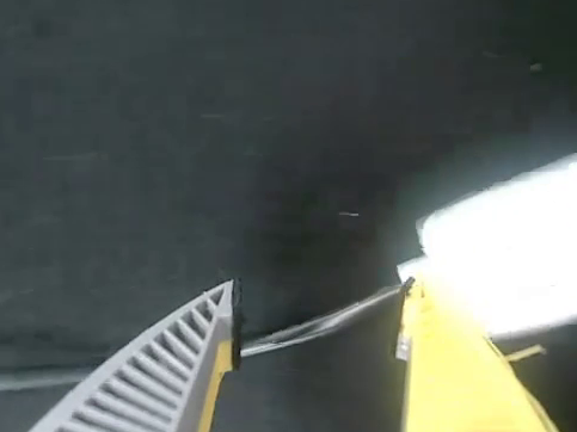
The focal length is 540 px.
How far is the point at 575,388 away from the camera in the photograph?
13.7cm

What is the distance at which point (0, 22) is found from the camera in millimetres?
137

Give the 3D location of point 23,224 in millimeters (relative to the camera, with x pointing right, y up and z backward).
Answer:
(-70, -2, -143)

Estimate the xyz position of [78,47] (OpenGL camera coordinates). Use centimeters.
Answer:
(-5.2, 4.2, -13.6)

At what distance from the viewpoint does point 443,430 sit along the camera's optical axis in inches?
3.03

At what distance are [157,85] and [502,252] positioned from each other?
0.090 meters

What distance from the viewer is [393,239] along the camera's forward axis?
0.136 metres

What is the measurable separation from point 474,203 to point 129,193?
84 millimetres

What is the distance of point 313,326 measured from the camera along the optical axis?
0.461 feet

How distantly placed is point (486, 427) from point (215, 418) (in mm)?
89

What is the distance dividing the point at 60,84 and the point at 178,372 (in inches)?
3.26

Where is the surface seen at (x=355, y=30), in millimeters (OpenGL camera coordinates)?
(16, 44, -129)

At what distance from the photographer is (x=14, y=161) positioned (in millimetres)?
141

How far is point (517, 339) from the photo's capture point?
0.135 metres

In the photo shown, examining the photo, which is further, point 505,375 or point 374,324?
point 374,324

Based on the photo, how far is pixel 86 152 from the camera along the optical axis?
0.456ft

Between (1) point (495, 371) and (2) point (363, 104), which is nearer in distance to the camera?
(1) point (495, 371)

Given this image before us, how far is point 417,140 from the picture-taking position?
0.132 metres

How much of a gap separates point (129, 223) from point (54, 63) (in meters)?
0.044

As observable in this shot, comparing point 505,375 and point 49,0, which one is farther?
point 49,0

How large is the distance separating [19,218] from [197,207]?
48 mm
